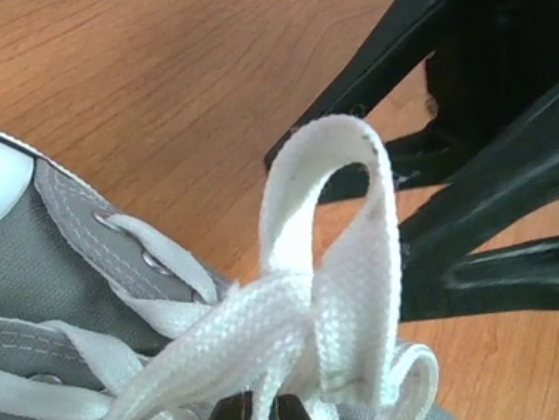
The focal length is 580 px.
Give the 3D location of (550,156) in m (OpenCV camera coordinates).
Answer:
(0.047, -0.009, 0.102)

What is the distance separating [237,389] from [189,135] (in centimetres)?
15.3

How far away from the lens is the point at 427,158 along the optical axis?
169 millimetres

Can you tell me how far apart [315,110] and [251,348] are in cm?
7.3

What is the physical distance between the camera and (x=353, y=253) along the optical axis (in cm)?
8.9

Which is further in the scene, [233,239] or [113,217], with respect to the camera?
[233,239]

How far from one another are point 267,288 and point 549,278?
64 millimetres

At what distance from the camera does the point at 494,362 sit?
0.266 metres

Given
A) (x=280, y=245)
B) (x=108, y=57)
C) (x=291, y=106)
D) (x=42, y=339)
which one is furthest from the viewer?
(x=291, y=106)

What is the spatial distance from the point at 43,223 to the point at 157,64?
11.8 cm

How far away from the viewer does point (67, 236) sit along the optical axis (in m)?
0.133

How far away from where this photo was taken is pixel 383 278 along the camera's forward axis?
8.8 cm

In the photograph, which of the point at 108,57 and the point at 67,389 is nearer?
the point at 67,389

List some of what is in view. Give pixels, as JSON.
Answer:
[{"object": "white lace", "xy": [218, 337]}]

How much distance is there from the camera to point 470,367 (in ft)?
0.843

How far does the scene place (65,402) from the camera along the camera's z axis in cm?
12.5

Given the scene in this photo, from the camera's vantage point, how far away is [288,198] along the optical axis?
0.327 feet

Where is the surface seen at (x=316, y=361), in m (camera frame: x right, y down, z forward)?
(0.006, 0.023, 0.089)
